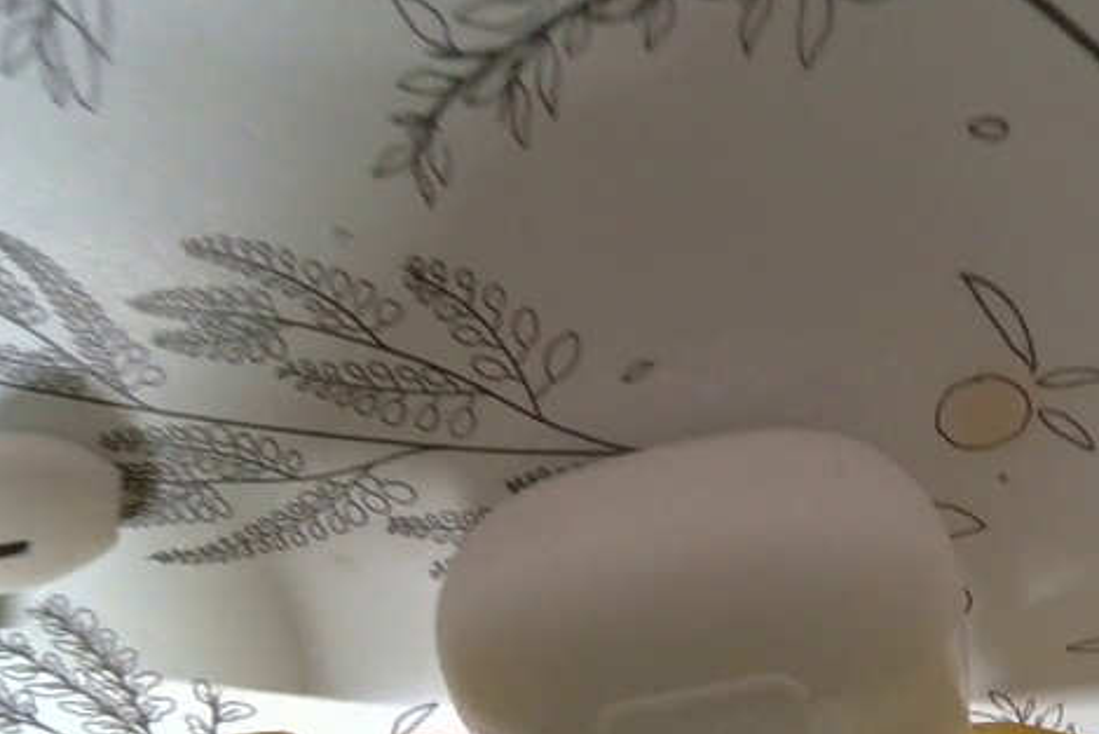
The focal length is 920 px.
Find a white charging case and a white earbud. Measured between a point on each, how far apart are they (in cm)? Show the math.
White charging case: pixel (708, 646), depth ≈ 7.7 cm
White earbud: pixel (15, 505), depth ≈ 7.8 cm
Difference across the image ≈ 6.1 cm
Depth difference = 7.8 - 7.7 = 0.1 cm
Total distance = sqrt(difference across the image^2 + depth difference^2) = sqrt(6.1^2 + 0.1^2) = 6.1 cm
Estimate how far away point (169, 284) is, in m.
0.078
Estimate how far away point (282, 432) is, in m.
0.085
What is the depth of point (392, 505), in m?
0.089
